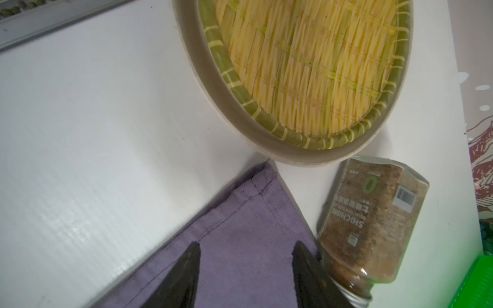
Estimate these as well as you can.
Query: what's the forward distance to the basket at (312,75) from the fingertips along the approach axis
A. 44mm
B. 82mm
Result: B. 82mm
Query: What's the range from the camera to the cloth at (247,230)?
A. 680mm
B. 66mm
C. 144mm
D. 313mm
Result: C. 144mm
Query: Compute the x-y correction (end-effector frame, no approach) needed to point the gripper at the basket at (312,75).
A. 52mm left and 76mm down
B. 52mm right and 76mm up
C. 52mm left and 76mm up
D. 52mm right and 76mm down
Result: B. 52mm right and 76mm up
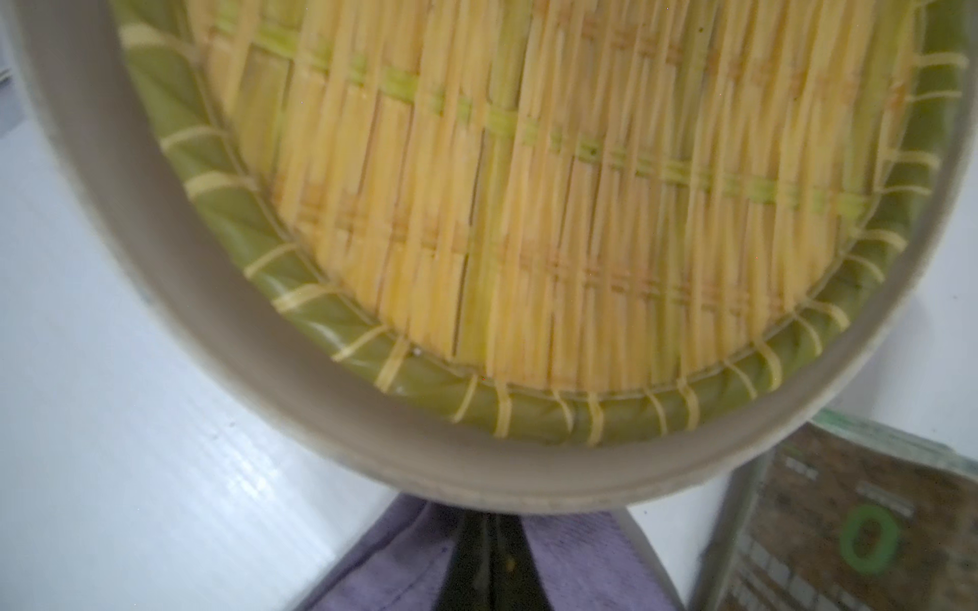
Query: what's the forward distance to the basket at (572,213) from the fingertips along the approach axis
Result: 16mm
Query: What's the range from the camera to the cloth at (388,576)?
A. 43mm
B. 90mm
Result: B. 90mm
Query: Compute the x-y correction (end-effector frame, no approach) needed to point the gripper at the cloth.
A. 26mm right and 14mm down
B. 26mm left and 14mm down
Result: B. 26mm left and 14mm down
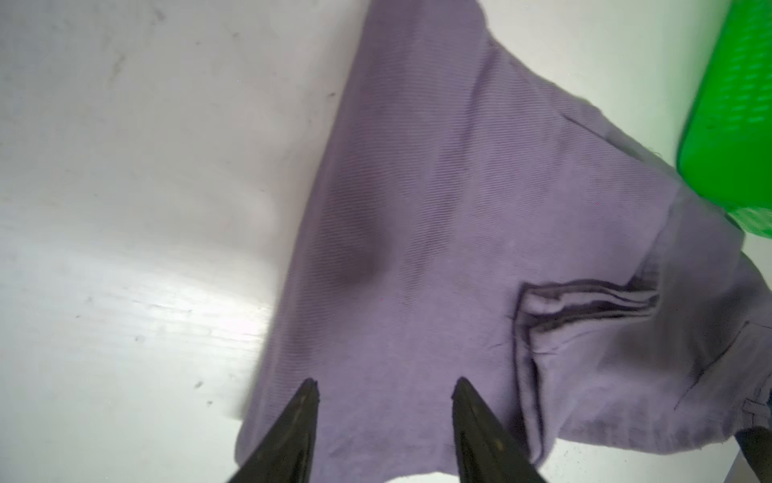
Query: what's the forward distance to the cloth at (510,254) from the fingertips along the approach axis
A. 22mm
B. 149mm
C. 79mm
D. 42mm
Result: C. 79mm
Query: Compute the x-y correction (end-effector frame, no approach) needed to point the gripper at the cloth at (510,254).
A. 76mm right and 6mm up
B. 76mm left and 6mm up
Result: A. 76mm right and 6mm up
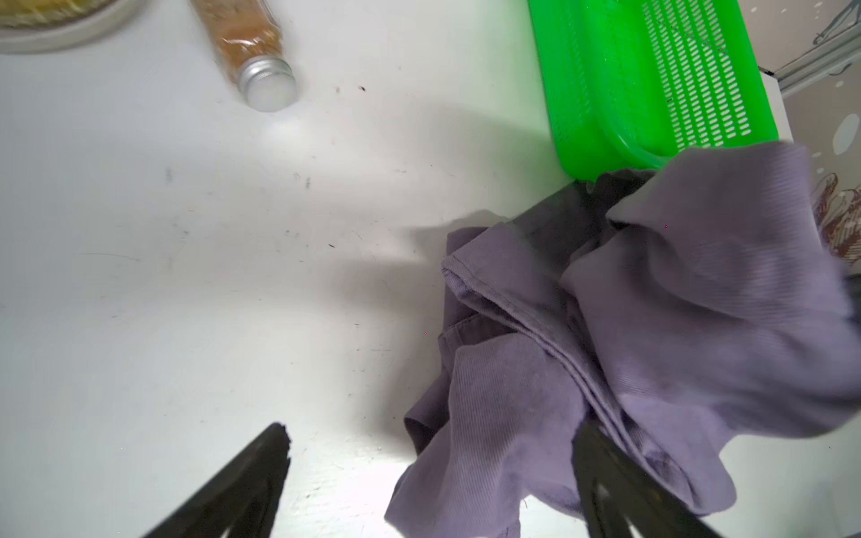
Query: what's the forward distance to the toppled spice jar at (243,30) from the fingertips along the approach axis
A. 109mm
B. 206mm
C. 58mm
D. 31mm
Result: B. 206mm
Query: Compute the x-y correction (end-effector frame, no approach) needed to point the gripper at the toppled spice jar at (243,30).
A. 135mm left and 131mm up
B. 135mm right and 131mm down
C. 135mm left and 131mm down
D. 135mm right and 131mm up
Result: A. 135mm left and 131mm up
